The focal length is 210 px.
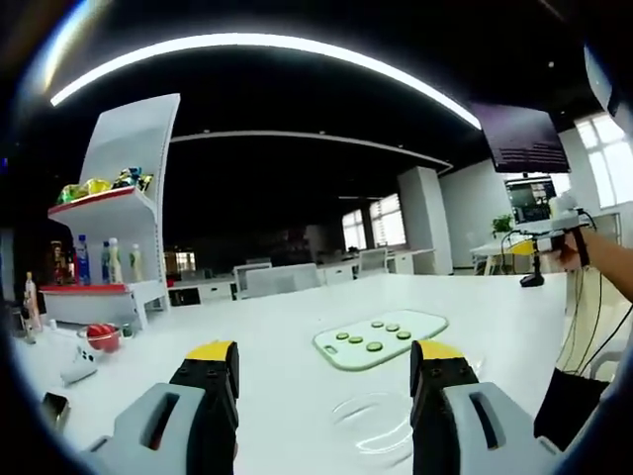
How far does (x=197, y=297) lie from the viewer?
2.152 meters

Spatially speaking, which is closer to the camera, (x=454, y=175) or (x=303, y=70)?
(x=303, y=70)

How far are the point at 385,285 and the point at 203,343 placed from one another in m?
0.836

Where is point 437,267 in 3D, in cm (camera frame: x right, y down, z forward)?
(241.7, 56.2, 391.7)

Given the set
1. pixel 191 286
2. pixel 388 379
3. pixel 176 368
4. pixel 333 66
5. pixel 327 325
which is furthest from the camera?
pixel 191 286

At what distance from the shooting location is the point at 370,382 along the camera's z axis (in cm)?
25.4

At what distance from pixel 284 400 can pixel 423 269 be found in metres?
4.497

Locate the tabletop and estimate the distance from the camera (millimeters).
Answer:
(297, 317), 664 millimeters

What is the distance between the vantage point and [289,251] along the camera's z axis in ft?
14.233

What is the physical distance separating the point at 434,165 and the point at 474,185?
1087mm

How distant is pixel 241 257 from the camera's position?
392.9 centimetres

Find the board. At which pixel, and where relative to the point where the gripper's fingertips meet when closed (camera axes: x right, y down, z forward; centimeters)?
[421,322], offset (23.9, 14.3, 31.0)

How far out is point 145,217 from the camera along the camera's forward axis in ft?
2.433

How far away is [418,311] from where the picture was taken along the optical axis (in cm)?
52.9

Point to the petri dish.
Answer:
(381, 421)

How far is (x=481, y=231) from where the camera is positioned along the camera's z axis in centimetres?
375.8

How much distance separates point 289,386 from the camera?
0.265 m

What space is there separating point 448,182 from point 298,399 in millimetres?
5621

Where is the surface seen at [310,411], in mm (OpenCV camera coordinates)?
(-17, 218, 202)

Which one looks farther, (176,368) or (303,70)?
(303,70)
